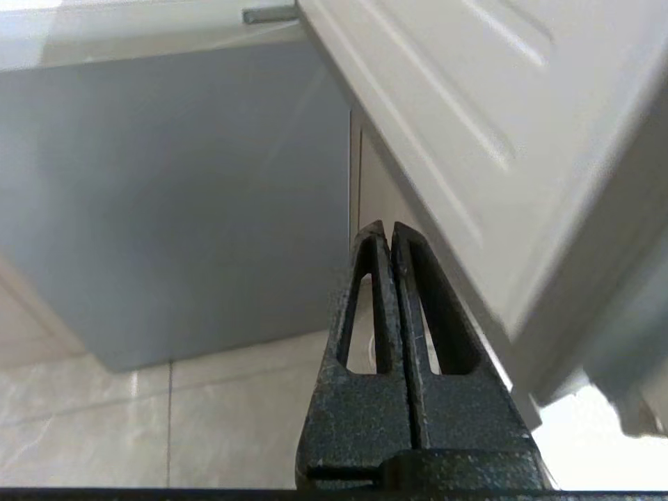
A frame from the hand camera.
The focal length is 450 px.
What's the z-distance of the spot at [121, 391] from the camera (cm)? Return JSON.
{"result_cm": 111.1}
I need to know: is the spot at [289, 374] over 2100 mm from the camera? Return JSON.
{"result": false}
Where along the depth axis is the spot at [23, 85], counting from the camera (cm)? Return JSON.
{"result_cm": 58.5}
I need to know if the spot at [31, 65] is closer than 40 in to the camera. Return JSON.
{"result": true}
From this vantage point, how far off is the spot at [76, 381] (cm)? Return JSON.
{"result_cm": 113.2}
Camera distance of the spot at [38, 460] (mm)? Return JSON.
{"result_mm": 1015}
